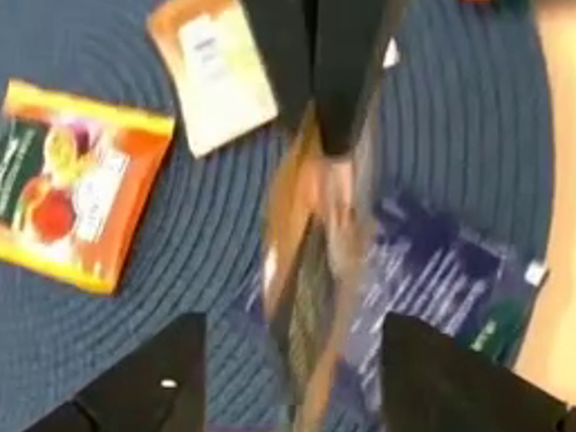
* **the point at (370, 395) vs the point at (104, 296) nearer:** The point at (370, 395).
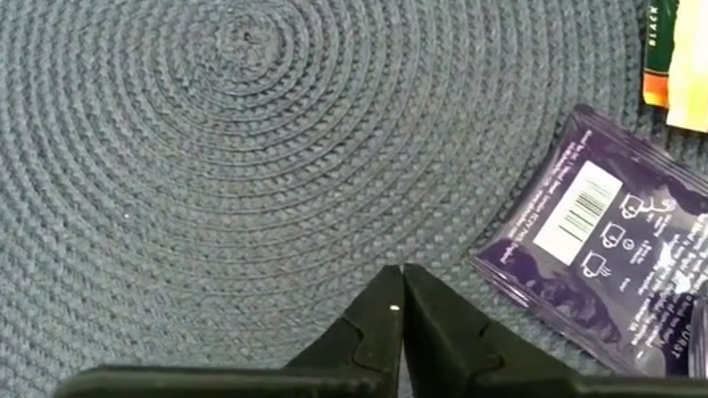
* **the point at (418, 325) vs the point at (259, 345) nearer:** The point at (418, 325).
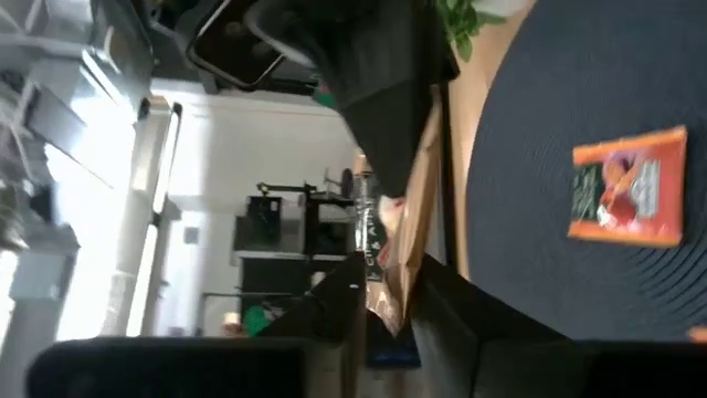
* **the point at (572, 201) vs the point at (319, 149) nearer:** The point at (572, 201).
